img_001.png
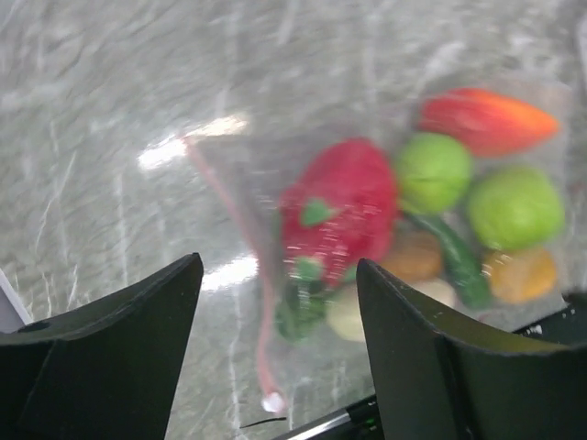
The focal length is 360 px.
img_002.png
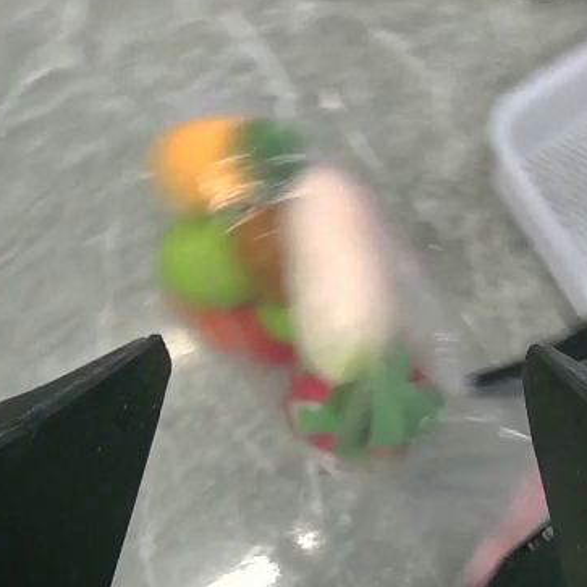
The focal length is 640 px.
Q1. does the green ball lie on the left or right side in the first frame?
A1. right

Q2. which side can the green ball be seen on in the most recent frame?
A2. left

